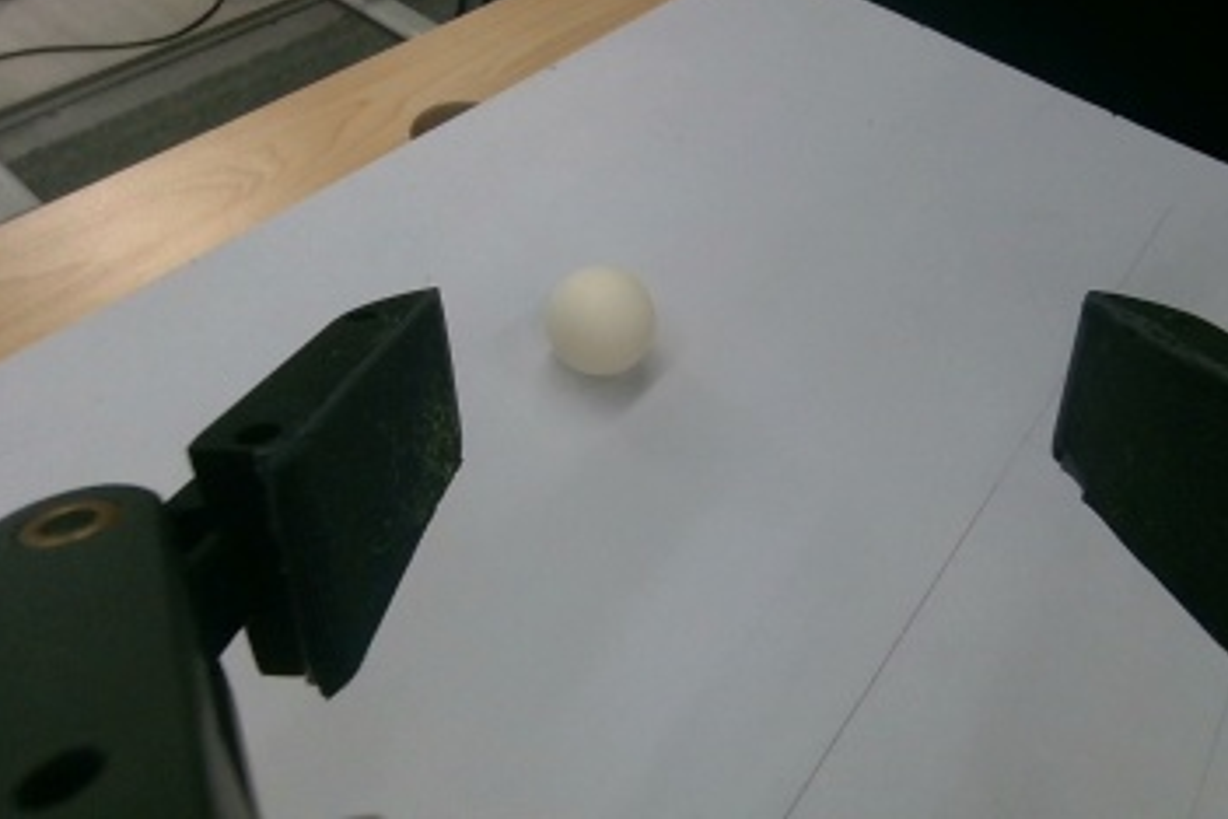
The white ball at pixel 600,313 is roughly 3.7 centimetres across.
